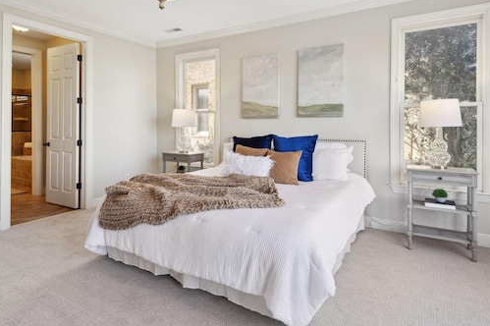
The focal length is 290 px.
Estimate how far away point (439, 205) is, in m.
2.726
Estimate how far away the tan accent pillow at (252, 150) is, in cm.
338.3
